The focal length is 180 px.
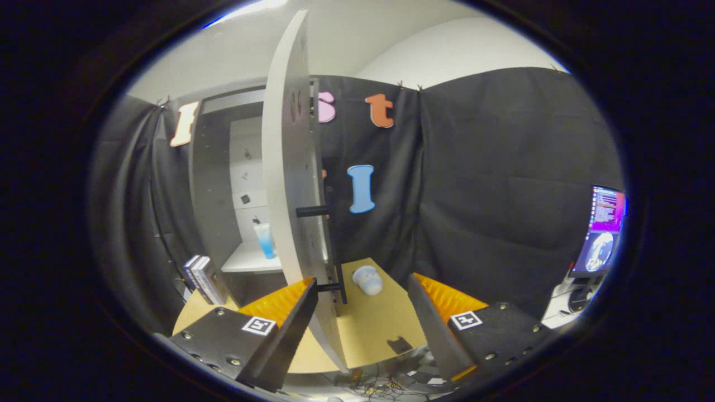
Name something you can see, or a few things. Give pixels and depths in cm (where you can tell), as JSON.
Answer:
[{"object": "cabinet shelf", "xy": [248, 259], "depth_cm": 50.3}, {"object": "table", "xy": [380, 329], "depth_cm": 52.9}, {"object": "bottle", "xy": [265, 240], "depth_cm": 46.0}, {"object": "door", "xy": [287, 167]}, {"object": "monitor", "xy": [603, 229]}]

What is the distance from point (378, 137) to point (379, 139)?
0.016 m

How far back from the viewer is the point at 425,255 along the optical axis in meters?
1.288

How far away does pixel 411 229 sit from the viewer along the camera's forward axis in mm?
1283

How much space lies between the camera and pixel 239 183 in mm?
640

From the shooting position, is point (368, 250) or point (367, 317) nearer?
point (367, 317)

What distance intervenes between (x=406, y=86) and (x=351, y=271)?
1525mm

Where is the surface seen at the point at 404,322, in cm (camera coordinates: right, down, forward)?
(16.1, 50.1, 55.4)

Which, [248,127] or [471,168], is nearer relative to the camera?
[248,127]

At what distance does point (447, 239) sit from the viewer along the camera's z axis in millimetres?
1070

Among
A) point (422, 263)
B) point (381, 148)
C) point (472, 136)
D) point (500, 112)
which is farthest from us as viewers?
point (422, 263)

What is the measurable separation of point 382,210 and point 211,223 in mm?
924

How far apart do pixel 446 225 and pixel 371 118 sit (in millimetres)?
884

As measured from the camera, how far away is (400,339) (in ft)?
1.528

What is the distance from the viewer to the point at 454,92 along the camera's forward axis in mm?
789

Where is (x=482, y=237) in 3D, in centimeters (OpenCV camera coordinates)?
(66.0, 18.4, 83.8)

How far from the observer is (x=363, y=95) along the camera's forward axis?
0.902 meters

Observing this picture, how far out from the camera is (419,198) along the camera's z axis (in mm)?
1231
